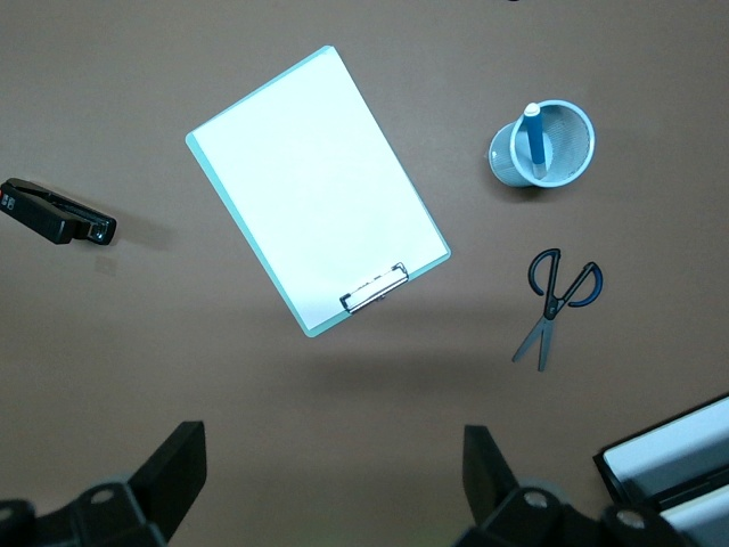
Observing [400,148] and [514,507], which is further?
[400,148]

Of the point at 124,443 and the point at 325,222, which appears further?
the point at 124,443

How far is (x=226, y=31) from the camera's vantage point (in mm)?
550

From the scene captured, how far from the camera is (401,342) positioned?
591 mm

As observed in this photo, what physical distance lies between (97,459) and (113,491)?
641mm

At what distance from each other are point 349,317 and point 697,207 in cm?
47.1

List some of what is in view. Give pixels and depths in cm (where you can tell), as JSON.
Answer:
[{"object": "pale-blue mesh cup", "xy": [567, 147]}, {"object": "blue marker", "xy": [531, 135], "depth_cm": 47.4}]

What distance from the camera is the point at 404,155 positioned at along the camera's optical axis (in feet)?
1.846

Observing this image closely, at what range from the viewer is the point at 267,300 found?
58.9 centimetres

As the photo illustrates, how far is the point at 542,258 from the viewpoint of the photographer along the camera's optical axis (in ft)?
1.876

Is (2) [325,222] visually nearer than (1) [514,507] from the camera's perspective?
No

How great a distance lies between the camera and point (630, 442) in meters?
0.579

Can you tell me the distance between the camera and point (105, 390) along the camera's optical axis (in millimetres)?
610

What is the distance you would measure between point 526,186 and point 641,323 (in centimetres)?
24.1

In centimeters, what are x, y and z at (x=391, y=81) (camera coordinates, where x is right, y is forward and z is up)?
(3.0, 55.2, 24.4)

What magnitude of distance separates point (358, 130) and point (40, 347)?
526 mm

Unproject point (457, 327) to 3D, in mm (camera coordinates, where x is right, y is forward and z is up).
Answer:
(120, 587, -69)

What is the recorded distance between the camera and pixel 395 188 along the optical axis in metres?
0.566
